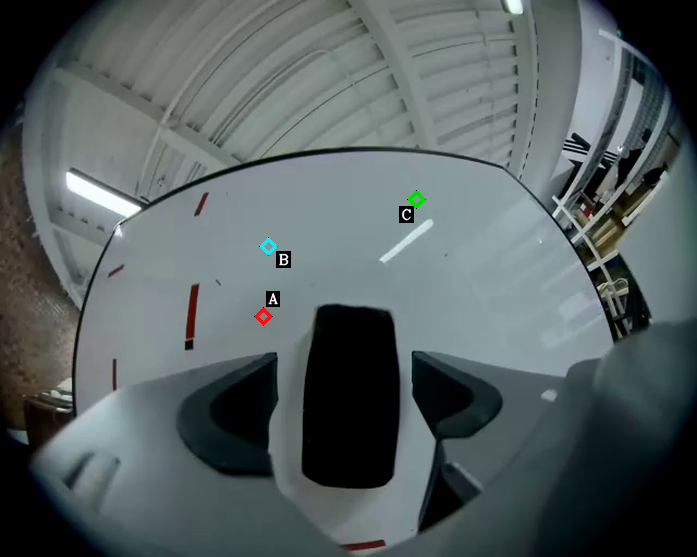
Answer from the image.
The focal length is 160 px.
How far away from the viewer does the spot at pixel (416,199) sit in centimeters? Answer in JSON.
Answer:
{"result_cm": 22.1}
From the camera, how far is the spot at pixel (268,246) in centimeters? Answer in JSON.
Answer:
{"result_cm": 16.7}
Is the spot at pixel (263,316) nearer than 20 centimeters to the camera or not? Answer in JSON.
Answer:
{"result": true}
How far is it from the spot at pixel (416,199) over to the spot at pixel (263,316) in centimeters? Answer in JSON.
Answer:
{"result_cm": 24.6}
